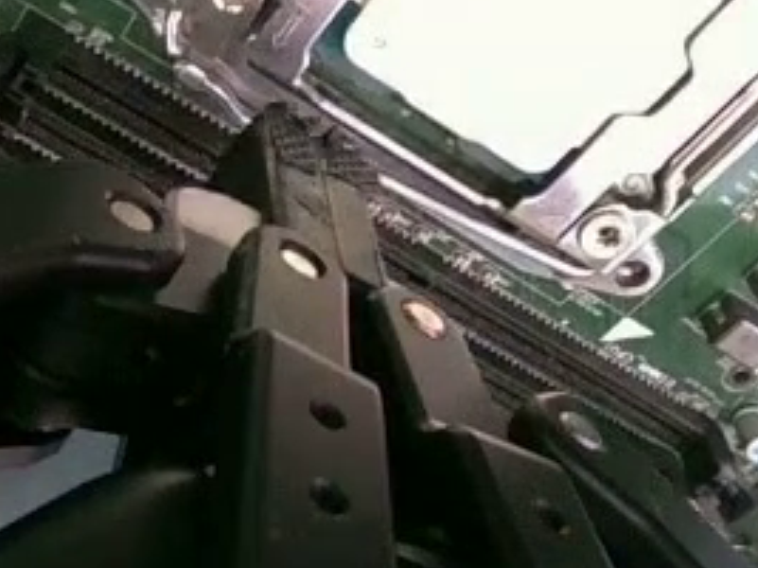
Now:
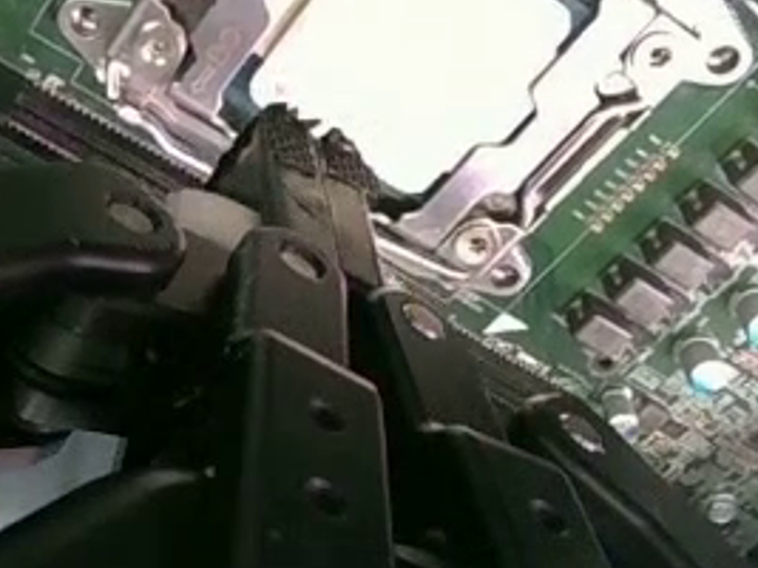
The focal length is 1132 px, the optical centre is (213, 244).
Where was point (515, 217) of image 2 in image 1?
[653, 202]
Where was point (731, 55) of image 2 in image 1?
out of view
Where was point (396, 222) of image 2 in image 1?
[510, 209]
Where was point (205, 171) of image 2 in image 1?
hidden
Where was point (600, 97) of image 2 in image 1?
out of view
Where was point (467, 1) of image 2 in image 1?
out of view
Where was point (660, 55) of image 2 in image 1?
out of view
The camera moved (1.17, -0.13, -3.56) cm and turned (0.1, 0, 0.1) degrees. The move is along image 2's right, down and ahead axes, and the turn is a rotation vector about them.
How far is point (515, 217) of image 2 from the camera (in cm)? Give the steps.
Match in image 1: (653, 202)
Lens distortion: small
With the camera's turn undone = (653, 202) rotated by (-0.1, 0, -0.1) degrees = (653, 203)
Shift in x = 653 - 515 = 138 px
Pixels from centre = 653 - 213 = 440 px
Depth = (focal length × move right - pixels from centre × move ahead) / shift = (1132 × 1.17 - 440 × (-3.56)) / 138 = (1324.44 - (-1566.4)) / 138 = 2890.84 / 138 = 20.9 cm
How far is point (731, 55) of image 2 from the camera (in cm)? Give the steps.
Match in image 1: out of view, so can't triangulate
Estimated depth ≈ 19.2 cm
